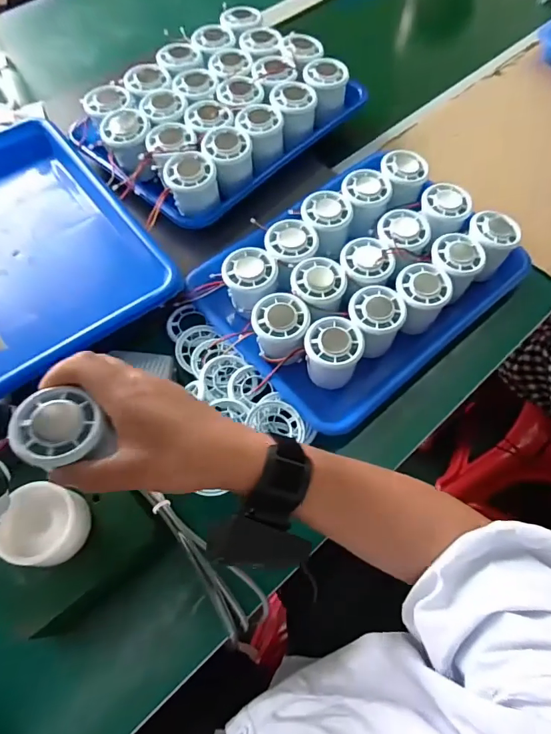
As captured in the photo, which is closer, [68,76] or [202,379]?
[202,379]

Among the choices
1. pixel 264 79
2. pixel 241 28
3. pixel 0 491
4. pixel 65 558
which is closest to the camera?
pixel 0 491

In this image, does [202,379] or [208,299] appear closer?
[202,379]

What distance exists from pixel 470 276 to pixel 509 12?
182.5 centimetres

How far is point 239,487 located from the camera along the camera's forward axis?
289 millimetres

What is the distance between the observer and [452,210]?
0.493m

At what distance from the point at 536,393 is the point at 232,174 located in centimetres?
61.7

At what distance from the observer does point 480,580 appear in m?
0.273

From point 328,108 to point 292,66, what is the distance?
65 millimetres

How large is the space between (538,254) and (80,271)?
56.1cm

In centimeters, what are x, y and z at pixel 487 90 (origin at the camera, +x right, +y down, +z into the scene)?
(33.0, -42.2, 69.0)

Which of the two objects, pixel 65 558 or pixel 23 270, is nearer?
pixel 65 558

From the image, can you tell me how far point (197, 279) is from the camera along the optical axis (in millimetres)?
508

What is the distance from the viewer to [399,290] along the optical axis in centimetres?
44.4

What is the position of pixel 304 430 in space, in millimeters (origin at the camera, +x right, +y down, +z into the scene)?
(29, 64, 416)

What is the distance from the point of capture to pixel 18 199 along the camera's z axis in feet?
1.901

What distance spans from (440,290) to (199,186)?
28.6 cm

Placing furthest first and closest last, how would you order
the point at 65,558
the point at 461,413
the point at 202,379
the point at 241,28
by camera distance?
the point at 461,413 > the point at 241,28 > the point at 202,379 > the point at 65,558

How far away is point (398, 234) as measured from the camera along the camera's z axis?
47.7 cm

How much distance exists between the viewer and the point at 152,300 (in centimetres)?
47.0

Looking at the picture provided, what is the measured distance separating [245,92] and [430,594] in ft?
1.948

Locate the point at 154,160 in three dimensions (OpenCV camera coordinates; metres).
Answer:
(-0.136, -0.233, 0.535)

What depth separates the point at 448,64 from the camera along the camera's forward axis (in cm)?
187.0
